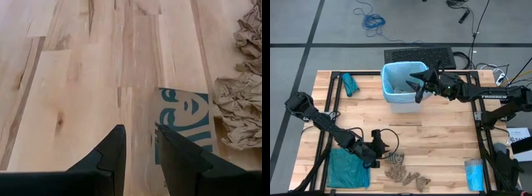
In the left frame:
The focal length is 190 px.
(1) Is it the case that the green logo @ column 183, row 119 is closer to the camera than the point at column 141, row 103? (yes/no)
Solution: yes
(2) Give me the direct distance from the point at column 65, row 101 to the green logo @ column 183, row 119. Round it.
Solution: Around 14 cm, point to point.
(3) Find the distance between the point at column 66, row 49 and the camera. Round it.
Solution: Looks like 27 cm.
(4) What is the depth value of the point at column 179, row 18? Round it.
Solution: I'd estimate 28 cm.
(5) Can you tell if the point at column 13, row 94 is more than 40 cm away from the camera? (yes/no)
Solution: no
